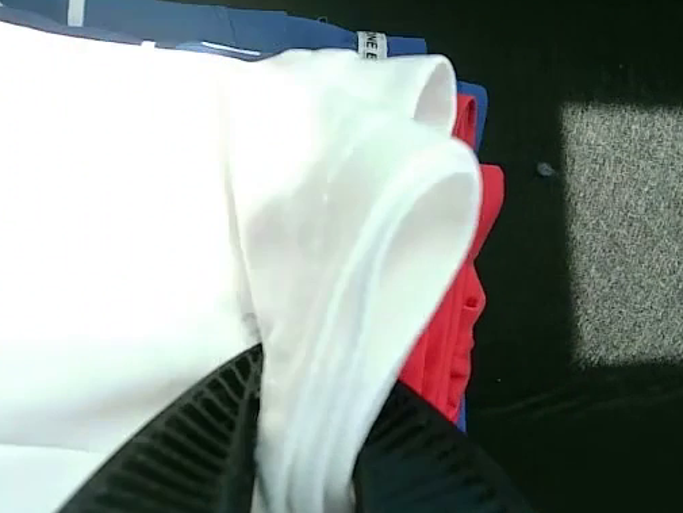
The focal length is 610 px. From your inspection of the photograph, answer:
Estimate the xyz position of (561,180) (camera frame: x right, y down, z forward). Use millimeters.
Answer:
(95, -33, 270)

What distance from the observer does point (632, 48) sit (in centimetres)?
28.0

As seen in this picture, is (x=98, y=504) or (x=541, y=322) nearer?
(x=98, y=504)

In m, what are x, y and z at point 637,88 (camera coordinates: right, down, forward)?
(0.132, -0.075, 0.281)

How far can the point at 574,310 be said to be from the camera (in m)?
0.270

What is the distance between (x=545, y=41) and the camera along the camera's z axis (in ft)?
0.883

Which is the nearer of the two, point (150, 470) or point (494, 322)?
point (150, 470)

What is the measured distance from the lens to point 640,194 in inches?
11.03

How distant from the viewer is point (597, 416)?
0.894 ft

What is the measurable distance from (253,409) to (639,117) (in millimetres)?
241

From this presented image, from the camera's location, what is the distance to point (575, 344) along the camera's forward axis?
10.63 inches

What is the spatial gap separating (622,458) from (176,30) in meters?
0.255

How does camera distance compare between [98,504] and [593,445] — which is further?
[593,445]

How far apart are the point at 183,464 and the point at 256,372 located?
3.1 centimetres

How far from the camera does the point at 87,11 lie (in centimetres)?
21.2

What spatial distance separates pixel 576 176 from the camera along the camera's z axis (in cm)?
27.2

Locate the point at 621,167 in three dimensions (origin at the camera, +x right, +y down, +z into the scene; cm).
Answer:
(12.4, -3.9, 27.8)

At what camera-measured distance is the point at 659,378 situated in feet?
0.922

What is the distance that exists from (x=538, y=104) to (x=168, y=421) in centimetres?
22.1

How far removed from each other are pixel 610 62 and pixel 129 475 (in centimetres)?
26.7
